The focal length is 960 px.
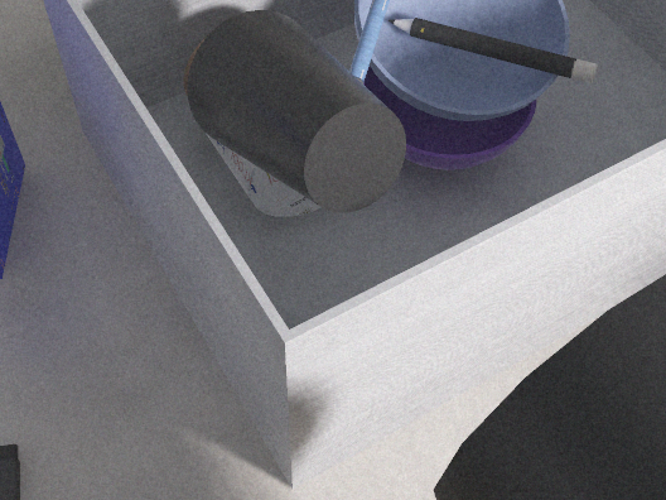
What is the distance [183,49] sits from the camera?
65.9 centimetres

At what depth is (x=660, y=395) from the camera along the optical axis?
194mm

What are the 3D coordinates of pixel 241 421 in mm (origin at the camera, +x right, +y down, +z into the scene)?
(-53, 99, 553)

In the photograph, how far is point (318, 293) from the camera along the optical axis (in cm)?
59.8

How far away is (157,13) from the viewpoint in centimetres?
62.2

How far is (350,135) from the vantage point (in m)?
0.441

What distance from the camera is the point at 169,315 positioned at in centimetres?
59.1

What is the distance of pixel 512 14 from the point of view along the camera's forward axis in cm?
66.0

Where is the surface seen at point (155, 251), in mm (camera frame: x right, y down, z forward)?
(-112, 1, 607)

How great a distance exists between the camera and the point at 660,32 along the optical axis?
69.8cm

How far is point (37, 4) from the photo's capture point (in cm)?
74.4

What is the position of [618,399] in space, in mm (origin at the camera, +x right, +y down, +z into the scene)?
(58, 31, 196)

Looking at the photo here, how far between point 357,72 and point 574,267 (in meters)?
0.177

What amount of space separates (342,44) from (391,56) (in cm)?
8.8
